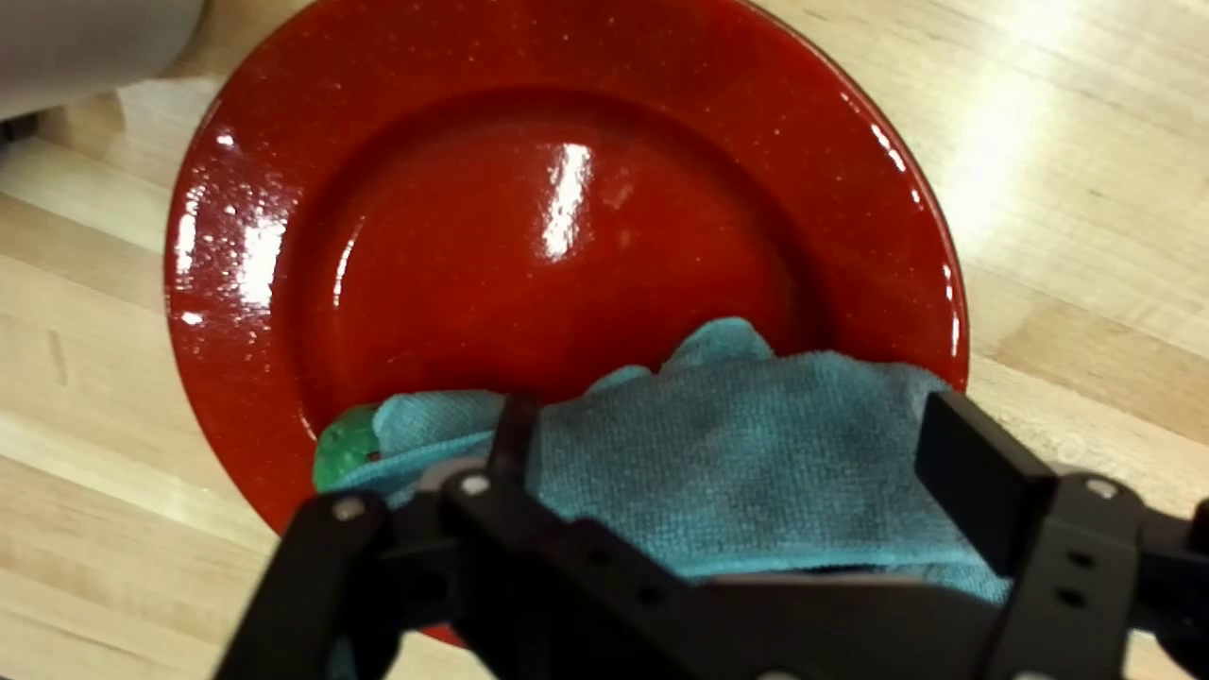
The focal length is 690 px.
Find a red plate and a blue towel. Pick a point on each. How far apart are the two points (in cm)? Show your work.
Red plate: pixel (505, 182), depth ≈ 21.8 cm
Blue towel: pixel (737, 456), depth ≈ 18.3 cm
Difference in the image plane ≈ 10.4 cm
Depth difference = 21.8 - 18.3 = 3.5 cm
Straight-line distance = sqrt(difference in the image plane^2 + depth difference^2) = sqrt(10.4^2 + 3.5^2) = 11.0 cm
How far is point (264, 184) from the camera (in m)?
0.21
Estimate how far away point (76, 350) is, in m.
0.28
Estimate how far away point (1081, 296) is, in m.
0.21
